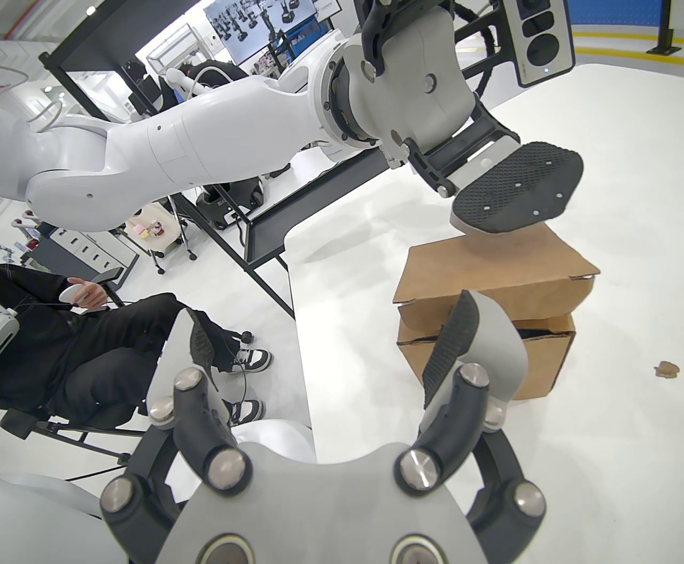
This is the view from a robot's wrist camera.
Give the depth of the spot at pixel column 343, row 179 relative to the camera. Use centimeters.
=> 86.6
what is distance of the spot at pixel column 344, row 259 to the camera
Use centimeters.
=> 33.7
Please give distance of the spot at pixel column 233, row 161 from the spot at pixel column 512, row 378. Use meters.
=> 0.270
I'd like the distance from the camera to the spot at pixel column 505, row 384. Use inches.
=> 2.9
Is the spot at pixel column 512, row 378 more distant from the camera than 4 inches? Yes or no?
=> No.
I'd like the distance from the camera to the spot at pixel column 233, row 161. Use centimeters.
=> 24.6
